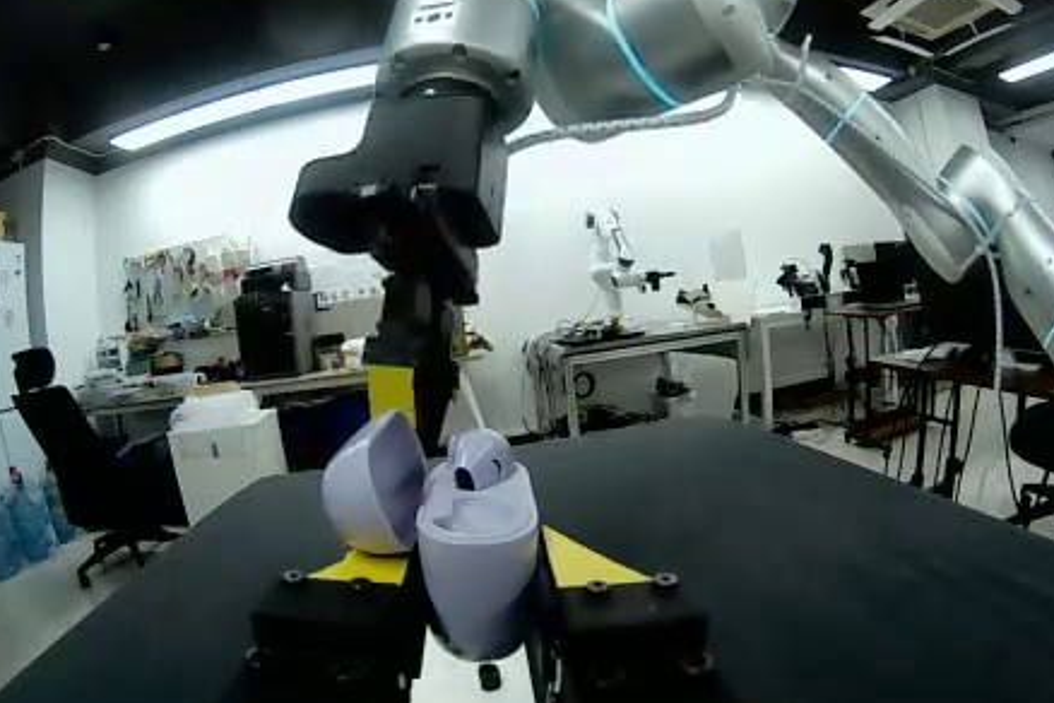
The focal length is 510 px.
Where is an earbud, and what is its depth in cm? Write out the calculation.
Position in the image: (482, 463)
Endpoints: (450, 469), (510, 449)
Apparent size = √((510 − 450)² + (469 − 449)²) = 63 px
Actual size ≈ 1.5 cm
Distance from the camera = focal length × actual size ÷ apparent size = 510 × 1.5 ÷ 63 = 12.1 cm
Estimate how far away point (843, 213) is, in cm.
308.3
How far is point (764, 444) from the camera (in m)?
0.530
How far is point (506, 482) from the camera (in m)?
0.115
